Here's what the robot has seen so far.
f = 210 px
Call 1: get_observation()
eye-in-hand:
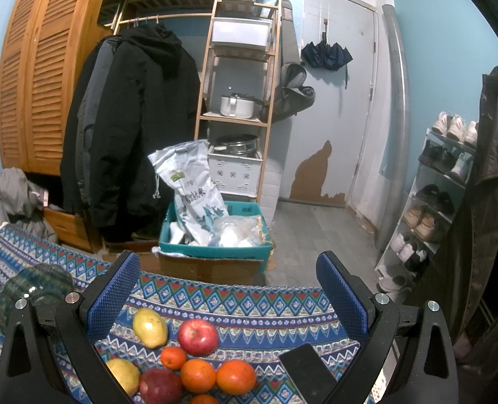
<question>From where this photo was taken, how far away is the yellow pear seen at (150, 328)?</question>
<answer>~28.5 cm</answer>
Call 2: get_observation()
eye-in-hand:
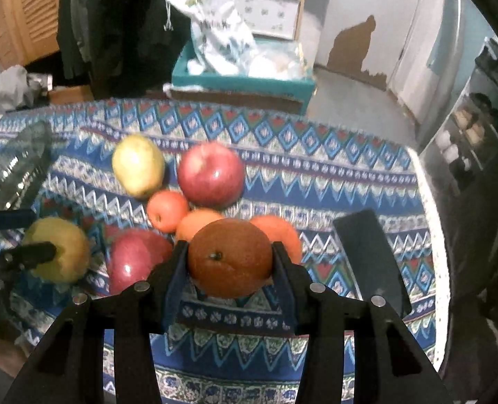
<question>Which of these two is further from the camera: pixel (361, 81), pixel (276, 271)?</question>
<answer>pixel (361, 81)</answer>
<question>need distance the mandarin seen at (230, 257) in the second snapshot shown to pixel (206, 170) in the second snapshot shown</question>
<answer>~12.7 cm</answer>
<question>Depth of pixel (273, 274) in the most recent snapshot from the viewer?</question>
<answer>~10.9 cm</answer>
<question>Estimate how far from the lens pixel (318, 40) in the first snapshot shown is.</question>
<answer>~124.2 cm</answer>
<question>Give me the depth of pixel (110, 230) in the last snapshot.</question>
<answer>~20.8 cm</answer>
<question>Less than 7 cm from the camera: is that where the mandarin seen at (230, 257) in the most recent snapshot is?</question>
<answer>nope</answer>
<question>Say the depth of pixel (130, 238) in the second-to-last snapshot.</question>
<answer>~91.2 cm</answer>
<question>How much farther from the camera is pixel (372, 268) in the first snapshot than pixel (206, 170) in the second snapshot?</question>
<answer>94.2 cm</answer>
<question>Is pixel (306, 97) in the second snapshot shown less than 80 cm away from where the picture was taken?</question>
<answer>yep</answer>
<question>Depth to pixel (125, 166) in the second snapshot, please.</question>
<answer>~19.8 cm</answer>
